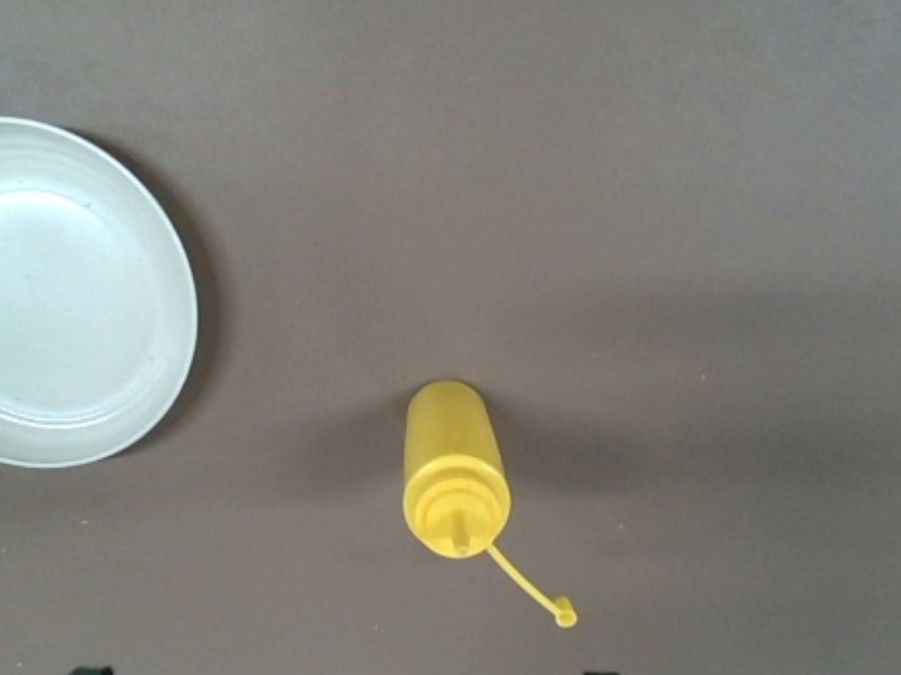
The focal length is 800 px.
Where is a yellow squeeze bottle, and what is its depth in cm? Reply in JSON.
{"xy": [454, 495], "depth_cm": 33.8}
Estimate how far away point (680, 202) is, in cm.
44.2
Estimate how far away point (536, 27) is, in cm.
41.8
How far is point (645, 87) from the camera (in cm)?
42.5
